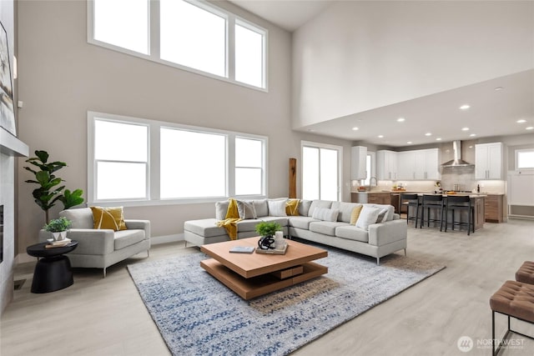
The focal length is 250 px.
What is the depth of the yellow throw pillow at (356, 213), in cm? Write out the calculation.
Edge pixels: (359, 204), (352, 225)
Real size ≈ 37.6 cm
Size in the image = √((359 - 352)² + (225 - 204)²) = 22 px
Distance from the camera = focal length × real size / size in the image = 250 × 37.6 / 22 = 427.3 cm
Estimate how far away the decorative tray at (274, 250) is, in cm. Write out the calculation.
Edge pixels: (255, 252), (288, 246)
Real size ≈ 39.3 cm
Size in the image = √((288 - 255)² + (252 - 246)²) = 34 px
Distance from the camera = focal length × real size / size in the image = 250 × 39.3 / 34 = 289.0 cm
